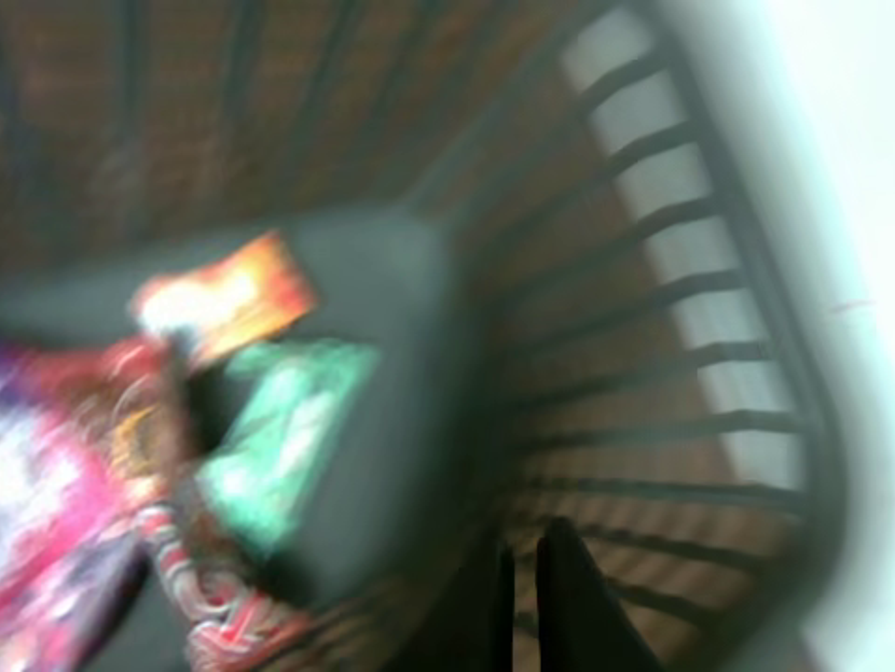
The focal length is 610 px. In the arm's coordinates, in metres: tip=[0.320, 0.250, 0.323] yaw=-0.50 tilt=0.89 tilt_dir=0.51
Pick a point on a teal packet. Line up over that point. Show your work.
Teal packet: pixel (263, 469)
Going straight down, the gripper lands at: (230, 510)
Gap right in the image ≈ 0.016 m
Gap up in the image ≈ 0.023 m
Image right, in the arm's axes = (cos(yaw), sin(yaw)) = (cos(-0.50), sin(-0.50)) = (0.878, -0.479)
Image up, in the arm's axes = (-sin(yaw), cos(yaw)) = (0.479, 0.878)
Move = gap right · image right + gap up · image up = 0.016 · (0.878, -0.479) + 0.023 · (0.479, 0.878) = (0.025, 0.013) m
Goal = tip + move = (0.320, 0.250) + (0.025, 0.013) = (0.345, 0.263) m
Distance to move = √(0.025² + 0.013²) = 0.028 m
Lined up before moving (within 0.02 m)? 0.028 ≥ 0.02, so no
